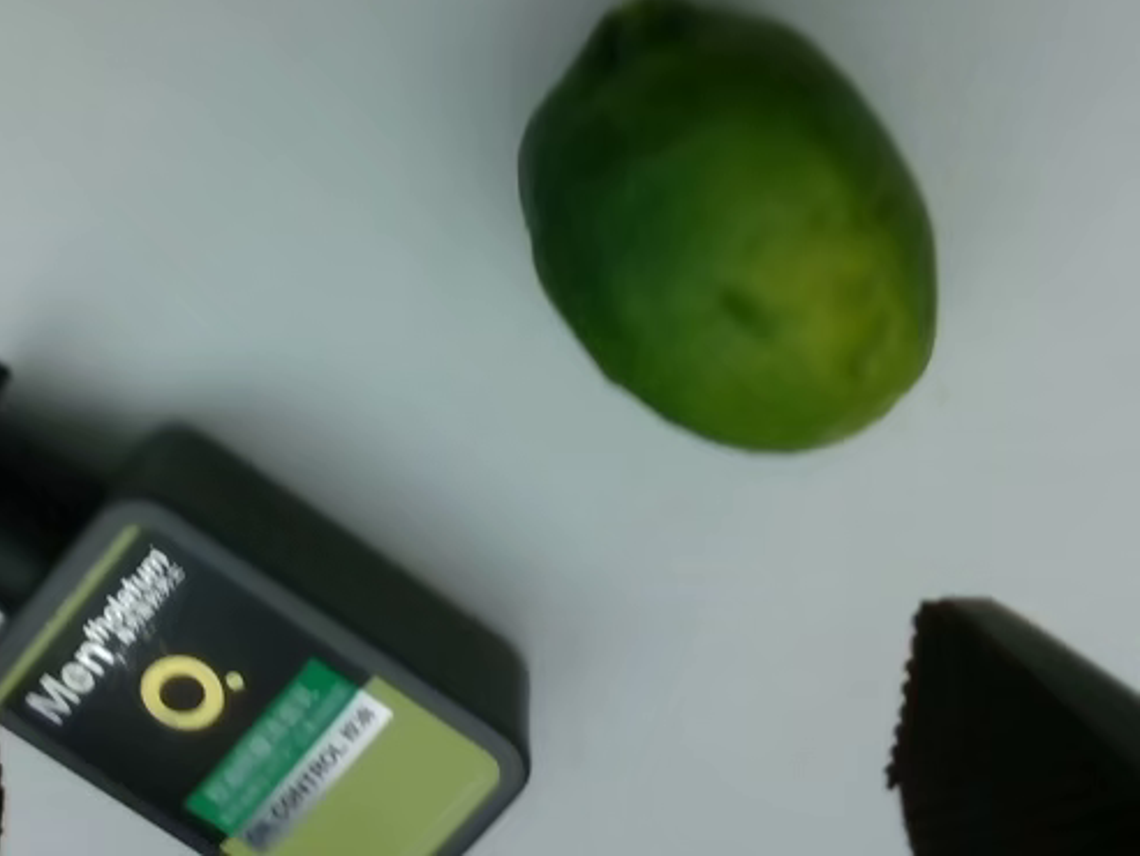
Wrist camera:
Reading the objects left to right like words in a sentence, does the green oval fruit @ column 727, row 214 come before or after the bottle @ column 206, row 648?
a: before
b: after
b: after

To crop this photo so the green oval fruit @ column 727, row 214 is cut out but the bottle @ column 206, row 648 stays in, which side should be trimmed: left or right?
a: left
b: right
b: right

